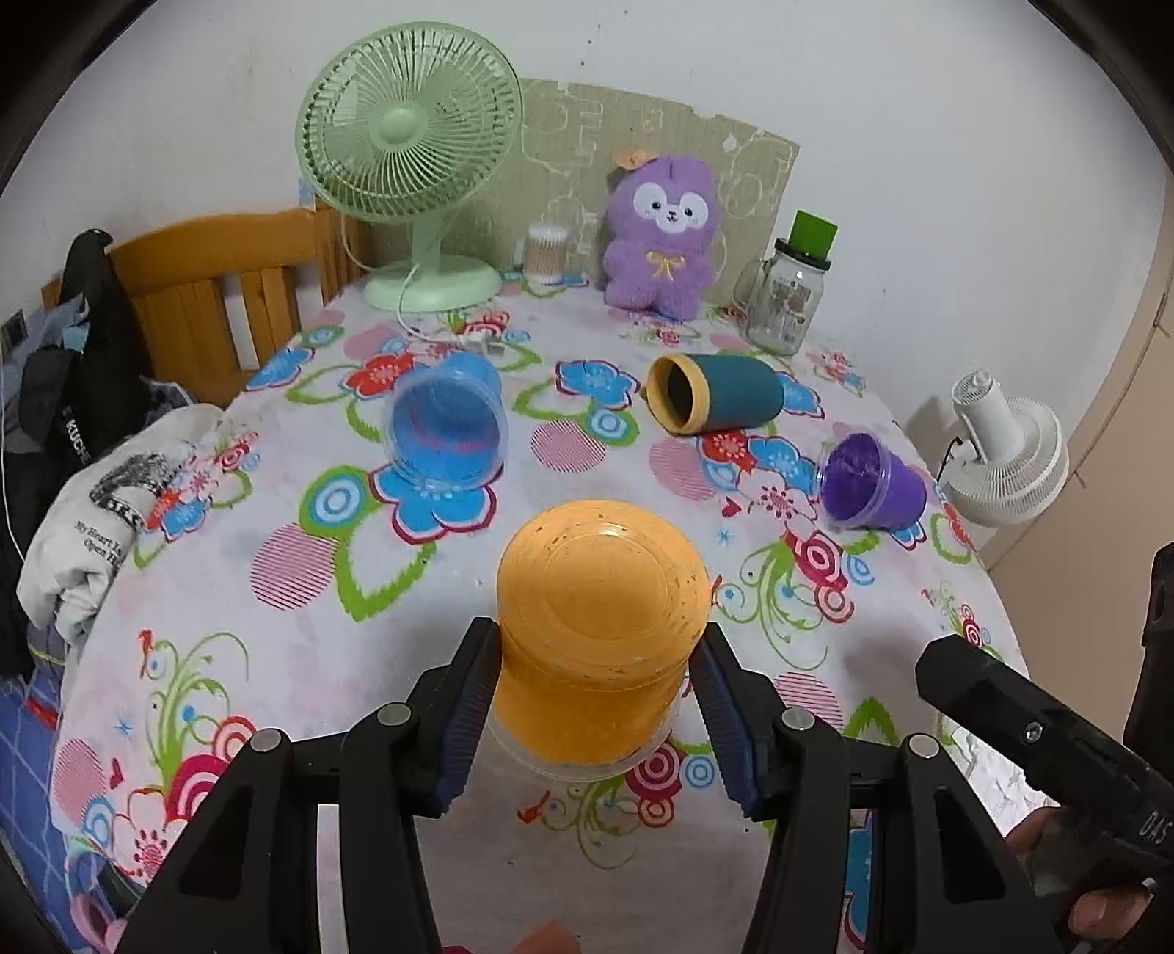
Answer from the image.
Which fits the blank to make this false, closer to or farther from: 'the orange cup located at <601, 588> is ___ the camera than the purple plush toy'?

Farther from.

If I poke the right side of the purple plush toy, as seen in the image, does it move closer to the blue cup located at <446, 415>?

Yes.

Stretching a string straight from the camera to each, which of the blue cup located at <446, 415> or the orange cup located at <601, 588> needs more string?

The blue cup.

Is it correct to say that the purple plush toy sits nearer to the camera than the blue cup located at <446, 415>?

No.

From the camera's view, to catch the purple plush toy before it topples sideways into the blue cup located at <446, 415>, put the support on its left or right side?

Left.

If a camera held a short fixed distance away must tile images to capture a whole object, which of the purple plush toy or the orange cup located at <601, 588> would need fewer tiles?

The orange cup.

